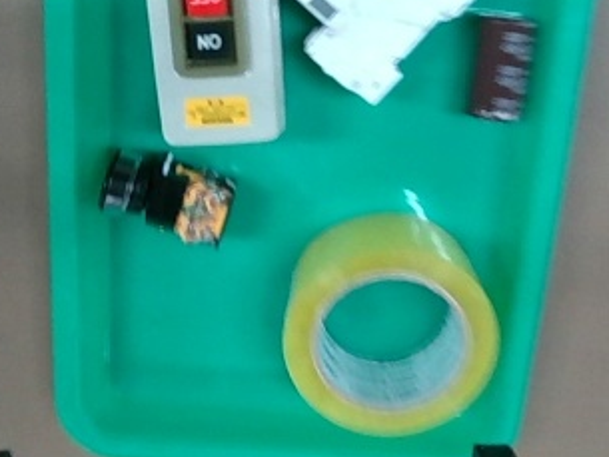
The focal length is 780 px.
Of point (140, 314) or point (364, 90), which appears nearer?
point (364, 90)

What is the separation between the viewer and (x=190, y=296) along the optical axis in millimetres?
444

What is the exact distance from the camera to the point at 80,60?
37.0 cm

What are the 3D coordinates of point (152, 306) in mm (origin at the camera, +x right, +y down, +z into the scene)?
(-87, 44, 446)

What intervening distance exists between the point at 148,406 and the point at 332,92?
0.21 meters

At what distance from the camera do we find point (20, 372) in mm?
459

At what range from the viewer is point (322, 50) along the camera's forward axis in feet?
1.19

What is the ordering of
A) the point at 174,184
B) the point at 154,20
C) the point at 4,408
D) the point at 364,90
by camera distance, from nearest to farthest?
the point at 154,20 < the point at 364,90 < the point at 174,184 < the point at 4,408

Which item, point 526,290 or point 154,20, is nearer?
point 154,20

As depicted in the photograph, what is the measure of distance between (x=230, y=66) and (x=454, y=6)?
0.11 metres

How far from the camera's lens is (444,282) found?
38.9cm

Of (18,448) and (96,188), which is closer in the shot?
(96,188)

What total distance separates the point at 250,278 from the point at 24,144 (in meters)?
0.14

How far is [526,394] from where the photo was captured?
17.45 inches

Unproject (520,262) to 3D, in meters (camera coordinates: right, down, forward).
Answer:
(0.114, 0.017, 0.415)

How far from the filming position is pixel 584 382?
0.46 m

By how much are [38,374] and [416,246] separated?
0.24 metres

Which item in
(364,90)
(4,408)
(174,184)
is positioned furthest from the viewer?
(4,408)

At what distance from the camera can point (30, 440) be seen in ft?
1.56

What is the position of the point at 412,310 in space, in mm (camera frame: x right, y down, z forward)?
(61, 46, 448)

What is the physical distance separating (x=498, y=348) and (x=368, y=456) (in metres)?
0.10

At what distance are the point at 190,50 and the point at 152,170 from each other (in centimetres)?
7.7

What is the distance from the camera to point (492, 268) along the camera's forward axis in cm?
43.6
